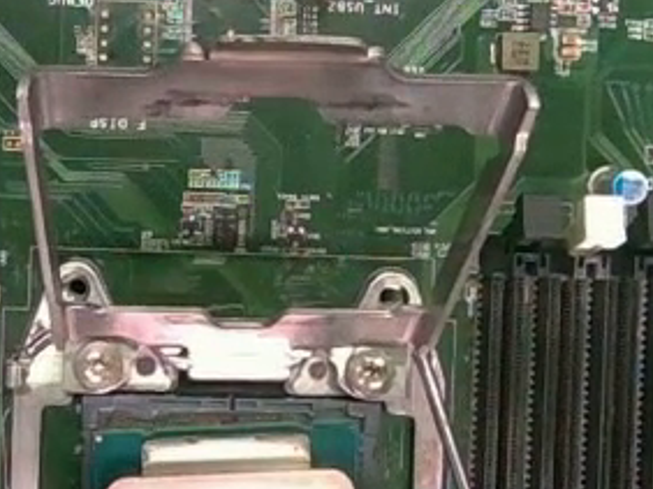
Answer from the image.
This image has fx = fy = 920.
Report the depth value at the open motherboard socket at (130, 411). [cm] Tell me briefly.
Answer:
Estimated at 15.7 centimetres.
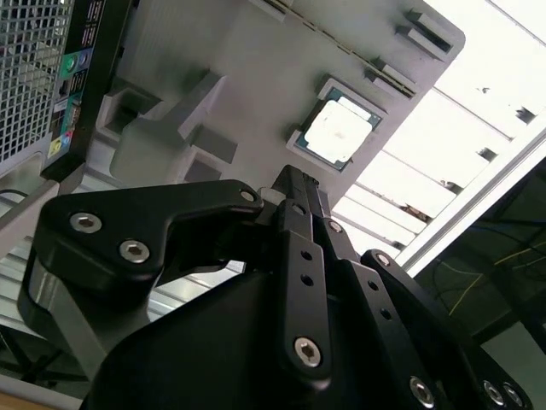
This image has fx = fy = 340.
Report the depth value at the cpu at (341, 131). [cm] Tell me briefly.
Answer:
Estimated at 26.6 centimetres.
